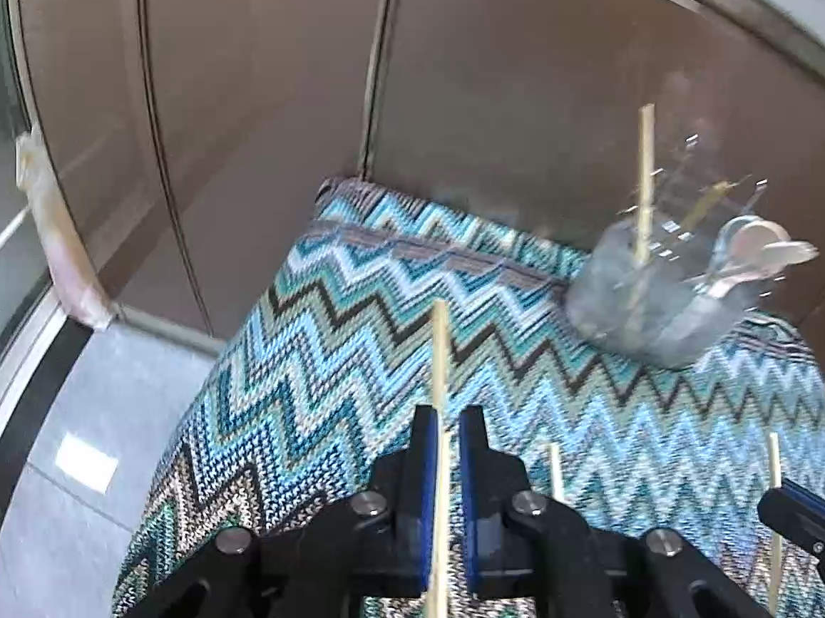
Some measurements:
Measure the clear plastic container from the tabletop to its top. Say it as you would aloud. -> one hundred millimetres
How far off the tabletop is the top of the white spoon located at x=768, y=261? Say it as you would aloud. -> one hundred seventy millimetres
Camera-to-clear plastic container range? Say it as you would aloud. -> three hundred millimetres
